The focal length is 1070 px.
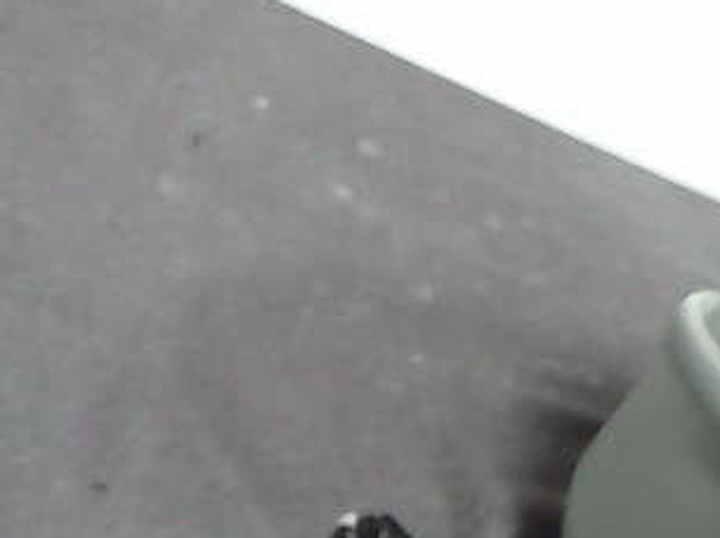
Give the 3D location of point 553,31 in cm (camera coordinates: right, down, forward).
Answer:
(13.9, -17.0, 78.3)

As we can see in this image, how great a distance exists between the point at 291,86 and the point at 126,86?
0.127 metres

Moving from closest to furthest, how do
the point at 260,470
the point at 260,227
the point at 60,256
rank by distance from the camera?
the point at 260,470, the point at 60,256, the point at 260,227

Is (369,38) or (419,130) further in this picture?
(369,38)

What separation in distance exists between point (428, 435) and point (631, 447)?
92 mm

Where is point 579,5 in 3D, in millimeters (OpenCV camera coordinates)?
(156, -186, 773)

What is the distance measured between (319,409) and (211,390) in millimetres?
41

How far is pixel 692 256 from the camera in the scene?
69.8 centimetres

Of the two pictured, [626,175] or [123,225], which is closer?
[123,225]

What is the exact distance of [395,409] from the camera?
397mm

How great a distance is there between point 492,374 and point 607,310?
0.134 m

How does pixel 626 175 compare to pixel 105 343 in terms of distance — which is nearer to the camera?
pixel 105 343

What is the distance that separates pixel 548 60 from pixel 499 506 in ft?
1.603

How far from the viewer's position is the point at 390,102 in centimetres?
68.6

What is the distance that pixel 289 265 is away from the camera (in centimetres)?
45.1

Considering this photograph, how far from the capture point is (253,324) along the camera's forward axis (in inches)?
15.85

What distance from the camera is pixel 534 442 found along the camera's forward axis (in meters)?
0.421

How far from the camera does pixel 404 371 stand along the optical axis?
423 millimetres

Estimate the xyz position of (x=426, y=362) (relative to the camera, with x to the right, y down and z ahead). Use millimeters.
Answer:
(27, 38, 435)

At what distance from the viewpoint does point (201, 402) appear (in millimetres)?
350

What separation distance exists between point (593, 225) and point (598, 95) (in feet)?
0.598

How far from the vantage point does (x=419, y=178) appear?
601mm

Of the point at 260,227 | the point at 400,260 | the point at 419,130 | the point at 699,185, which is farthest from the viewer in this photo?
the point at 699,185
